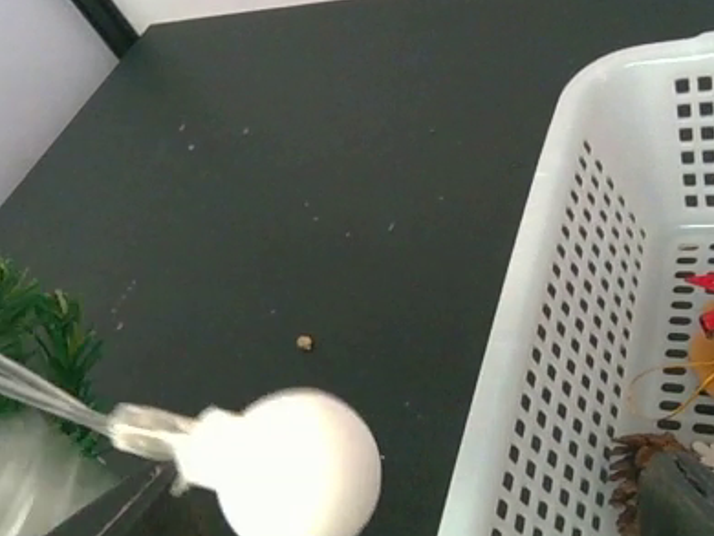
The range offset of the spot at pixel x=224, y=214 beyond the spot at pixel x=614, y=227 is 23.2 cm.
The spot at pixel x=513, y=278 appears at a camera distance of 29.1 cm.
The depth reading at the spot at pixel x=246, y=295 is 51.4 cm.
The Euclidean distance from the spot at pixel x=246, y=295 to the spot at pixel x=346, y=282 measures 8.0 cm.
